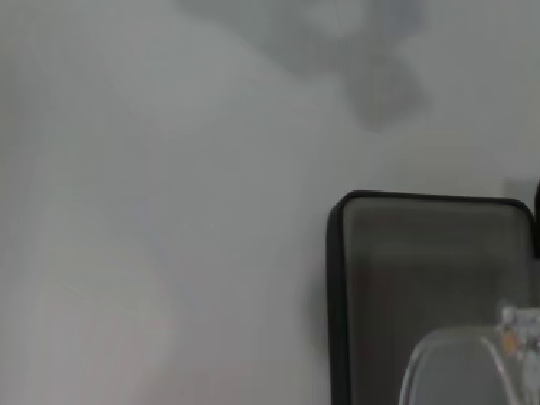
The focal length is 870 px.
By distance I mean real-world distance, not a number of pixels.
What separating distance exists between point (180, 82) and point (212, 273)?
0.202 ft

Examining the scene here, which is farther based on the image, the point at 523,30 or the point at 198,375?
the point at 523,30

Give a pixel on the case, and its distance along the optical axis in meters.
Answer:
(428, 286), 0.270 meters

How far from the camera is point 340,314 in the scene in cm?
26.0

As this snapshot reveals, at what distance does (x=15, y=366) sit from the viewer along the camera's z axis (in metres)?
0.240

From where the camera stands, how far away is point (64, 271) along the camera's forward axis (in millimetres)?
250

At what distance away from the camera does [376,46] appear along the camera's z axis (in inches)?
11.72

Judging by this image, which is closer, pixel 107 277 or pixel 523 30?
pixel 107 277

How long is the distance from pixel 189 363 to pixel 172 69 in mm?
92

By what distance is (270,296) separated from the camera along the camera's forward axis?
0.264m

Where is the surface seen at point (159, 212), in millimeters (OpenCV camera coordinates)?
(-34, 3, 262)

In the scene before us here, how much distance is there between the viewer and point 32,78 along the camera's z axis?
0.263 metres

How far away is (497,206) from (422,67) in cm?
5.6

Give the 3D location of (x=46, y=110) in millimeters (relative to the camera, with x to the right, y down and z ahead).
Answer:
(-67, -28, 262)

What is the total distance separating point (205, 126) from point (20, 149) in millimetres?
56

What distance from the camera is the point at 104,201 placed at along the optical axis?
259 millimetres

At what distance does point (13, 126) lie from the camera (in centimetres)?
25.8
